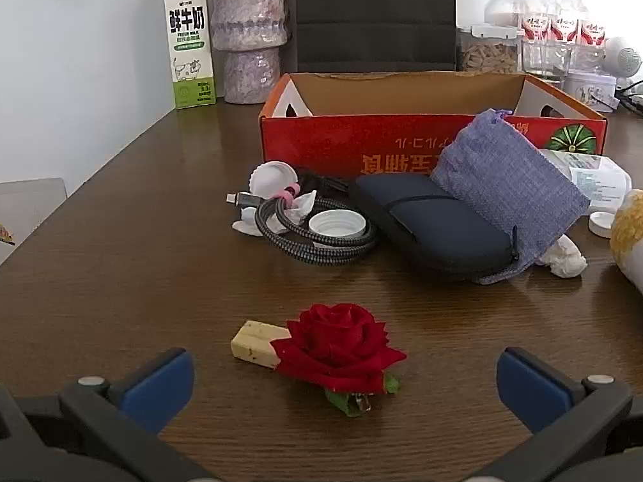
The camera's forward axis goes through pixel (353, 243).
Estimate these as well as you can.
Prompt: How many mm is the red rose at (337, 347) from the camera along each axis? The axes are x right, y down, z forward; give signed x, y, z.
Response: (-4, 52, 215)

